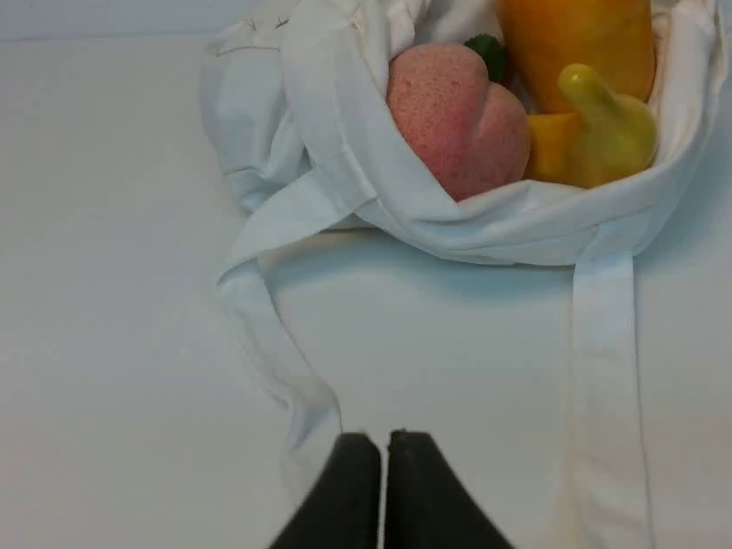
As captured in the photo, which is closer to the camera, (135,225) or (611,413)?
(611,413)

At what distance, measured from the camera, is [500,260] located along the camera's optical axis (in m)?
0.325

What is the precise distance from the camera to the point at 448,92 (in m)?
0.293

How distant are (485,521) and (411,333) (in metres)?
0.226

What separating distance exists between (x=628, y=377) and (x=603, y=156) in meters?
0.084

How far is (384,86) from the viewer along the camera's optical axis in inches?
11.59

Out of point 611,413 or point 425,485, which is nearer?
point 425,485

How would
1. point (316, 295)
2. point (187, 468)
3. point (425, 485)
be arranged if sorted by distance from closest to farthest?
1. point (425, 485)
2. point (187, 468)
3. point (316, 295)

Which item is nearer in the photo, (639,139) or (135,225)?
(639,139)

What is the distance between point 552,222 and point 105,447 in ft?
0.595

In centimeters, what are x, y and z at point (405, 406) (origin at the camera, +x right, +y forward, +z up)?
(1.4, 28.7, -4.8)

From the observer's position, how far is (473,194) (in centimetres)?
29.9

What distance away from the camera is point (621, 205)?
29.8 cm

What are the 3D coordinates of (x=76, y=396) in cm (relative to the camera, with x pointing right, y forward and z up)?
(-10.9, 29.8, -4.6)

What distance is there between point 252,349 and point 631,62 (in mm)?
189

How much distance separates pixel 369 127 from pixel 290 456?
0.121 meters

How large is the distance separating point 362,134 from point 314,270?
0.076m

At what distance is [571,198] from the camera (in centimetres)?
29.1

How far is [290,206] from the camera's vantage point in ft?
1.068

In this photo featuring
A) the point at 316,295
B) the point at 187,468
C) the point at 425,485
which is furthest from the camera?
the point at 316,295

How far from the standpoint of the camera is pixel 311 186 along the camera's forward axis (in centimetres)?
32.0

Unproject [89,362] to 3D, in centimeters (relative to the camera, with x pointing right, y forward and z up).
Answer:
(-10.8, 31.1, -3.5)

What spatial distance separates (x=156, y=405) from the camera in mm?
293
